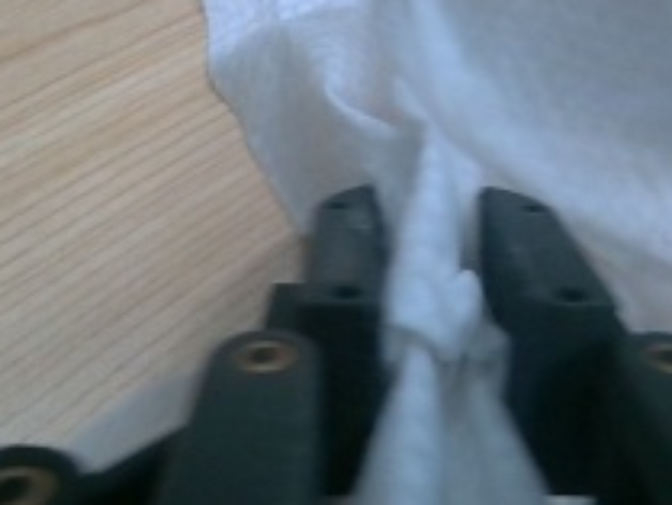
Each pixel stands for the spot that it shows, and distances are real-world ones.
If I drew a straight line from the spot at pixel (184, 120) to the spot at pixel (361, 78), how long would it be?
approx. 3.6 cm
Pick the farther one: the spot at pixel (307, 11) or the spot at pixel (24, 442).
the spot at pixel (307, 11)
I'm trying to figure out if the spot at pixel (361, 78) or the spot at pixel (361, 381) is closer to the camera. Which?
the spot at pixel (361, 381)
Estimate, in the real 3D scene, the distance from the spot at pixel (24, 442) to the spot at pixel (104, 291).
approx. 2.5 cm
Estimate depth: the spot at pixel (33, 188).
approx. 12.0 cm
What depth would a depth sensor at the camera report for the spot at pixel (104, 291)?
approx. 11.2 cm
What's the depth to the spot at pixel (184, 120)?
approx. 12.8 cm
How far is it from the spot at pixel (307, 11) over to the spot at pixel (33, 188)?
approx. 5.7 cm
